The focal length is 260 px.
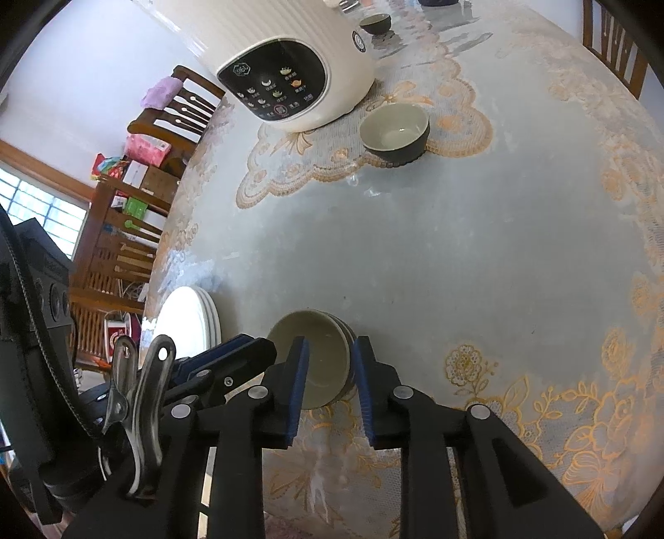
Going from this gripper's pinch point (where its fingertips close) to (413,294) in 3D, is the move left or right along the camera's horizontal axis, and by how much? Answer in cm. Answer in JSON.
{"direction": "right", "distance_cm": 5.3}

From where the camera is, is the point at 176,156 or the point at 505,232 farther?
the point at 176,156

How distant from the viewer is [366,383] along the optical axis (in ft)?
0.281

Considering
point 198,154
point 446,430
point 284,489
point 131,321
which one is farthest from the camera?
point 131,321

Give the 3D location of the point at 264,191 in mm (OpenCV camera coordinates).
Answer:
(-78, -101, 277)

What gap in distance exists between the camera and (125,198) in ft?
4.311

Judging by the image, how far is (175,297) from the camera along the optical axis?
0.272 meters

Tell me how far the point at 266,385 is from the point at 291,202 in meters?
0.200

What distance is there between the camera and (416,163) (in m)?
0.189

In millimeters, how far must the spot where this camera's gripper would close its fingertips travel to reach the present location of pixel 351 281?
72

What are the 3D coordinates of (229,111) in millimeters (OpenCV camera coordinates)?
(-233, -383, 459)

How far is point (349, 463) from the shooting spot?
15.0cm

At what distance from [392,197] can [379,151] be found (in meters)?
0.038

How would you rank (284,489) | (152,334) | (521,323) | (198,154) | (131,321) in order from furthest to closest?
(131,321) > (198,154) > (152,334) > (284,489) > (521,323)

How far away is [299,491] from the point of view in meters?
0.159

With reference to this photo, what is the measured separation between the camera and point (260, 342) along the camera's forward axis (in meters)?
0.136

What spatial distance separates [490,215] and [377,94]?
0.200m

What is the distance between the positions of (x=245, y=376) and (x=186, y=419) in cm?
5.8

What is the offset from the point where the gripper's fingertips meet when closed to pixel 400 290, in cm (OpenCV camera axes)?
(4.6, -2.8, 4.0)

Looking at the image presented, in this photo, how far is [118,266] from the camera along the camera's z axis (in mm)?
602

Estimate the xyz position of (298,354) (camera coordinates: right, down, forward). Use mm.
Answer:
(-14, 31, 102)

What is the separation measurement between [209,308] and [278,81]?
23.3 cm

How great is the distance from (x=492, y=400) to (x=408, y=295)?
3.55 inches

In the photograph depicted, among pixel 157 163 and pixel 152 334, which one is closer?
pixel 152 334

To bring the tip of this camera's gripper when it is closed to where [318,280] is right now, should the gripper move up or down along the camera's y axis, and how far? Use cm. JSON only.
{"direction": "up", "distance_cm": 3.6}

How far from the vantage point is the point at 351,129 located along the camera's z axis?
0.238 meters

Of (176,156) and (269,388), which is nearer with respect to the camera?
(269,388)
